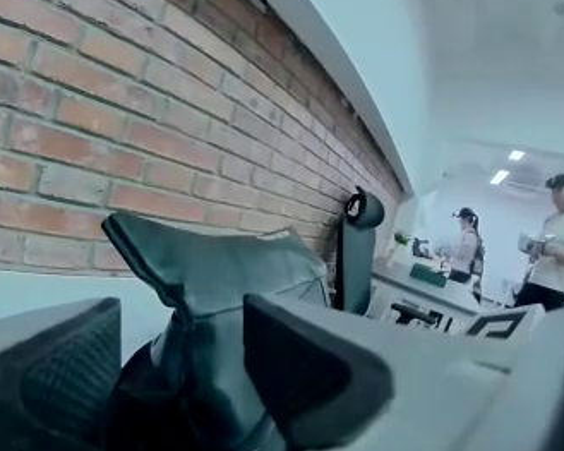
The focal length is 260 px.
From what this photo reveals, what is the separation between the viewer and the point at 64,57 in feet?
0.749

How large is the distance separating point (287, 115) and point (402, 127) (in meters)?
0.853

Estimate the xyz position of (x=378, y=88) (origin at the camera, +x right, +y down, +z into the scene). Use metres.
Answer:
(0.371, -0.468, 0.881)

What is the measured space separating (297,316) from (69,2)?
0.472 meters

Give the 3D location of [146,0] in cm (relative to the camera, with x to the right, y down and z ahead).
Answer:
(-20.4, -38.6, 29.6)

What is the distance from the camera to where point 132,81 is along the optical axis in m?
0.333

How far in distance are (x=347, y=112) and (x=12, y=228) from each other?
118.8cm

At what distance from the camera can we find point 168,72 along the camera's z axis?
0.384 metres

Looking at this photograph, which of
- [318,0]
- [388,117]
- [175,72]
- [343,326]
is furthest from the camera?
[388,117]

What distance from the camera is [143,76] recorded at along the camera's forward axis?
345 mm

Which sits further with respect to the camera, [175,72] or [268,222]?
[268,222]

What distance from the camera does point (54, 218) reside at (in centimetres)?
29.7

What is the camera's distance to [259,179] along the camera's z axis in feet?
2.298

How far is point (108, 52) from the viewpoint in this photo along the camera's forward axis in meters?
0.281

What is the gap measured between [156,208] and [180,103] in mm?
213

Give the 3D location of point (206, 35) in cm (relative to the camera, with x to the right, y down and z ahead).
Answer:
(-12.9, -38.5, 42.2)

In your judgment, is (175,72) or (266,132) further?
(266,132)

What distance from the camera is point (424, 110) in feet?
4.871

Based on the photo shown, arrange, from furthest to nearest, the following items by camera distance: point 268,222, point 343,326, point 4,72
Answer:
point 268,222 > point 4,72 > point 343,326

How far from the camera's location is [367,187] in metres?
1.613

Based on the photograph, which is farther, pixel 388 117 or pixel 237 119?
pixel 388 117

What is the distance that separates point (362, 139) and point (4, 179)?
141.8 centimetres

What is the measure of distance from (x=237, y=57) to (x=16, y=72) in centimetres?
45.6
